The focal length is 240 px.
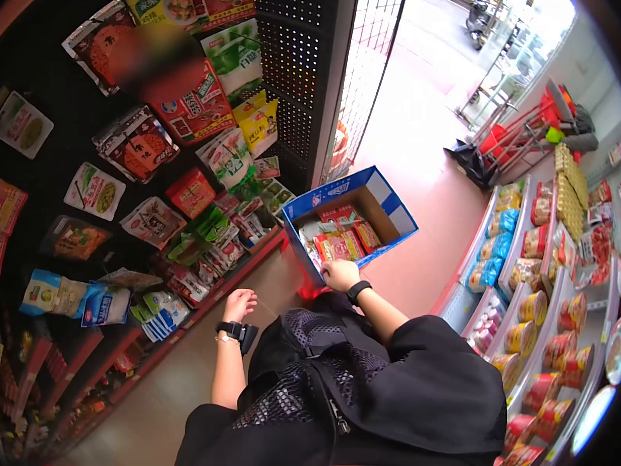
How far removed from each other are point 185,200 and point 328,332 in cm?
51.9

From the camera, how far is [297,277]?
4.164 ft

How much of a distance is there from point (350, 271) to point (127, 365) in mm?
1330

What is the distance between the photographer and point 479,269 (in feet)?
3.63

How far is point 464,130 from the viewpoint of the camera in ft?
5.54

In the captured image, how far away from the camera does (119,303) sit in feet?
1.99

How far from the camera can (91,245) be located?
1.317ft

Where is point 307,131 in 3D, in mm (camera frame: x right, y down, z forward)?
(-6, -369, 815)

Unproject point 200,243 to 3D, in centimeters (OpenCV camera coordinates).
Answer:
(-47.0, 4.6, 94.8)

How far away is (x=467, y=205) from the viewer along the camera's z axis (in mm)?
1706

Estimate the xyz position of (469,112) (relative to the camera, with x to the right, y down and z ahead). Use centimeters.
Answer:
(162.8, -118.2, 177.1)

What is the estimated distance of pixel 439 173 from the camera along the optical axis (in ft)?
5.20

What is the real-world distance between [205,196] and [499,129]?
212.5 cm

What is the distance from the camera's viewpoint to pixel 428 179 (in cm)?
164.2

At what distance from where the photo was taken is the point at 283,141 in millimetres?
989

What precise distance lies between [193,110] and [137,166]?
0.604 ft
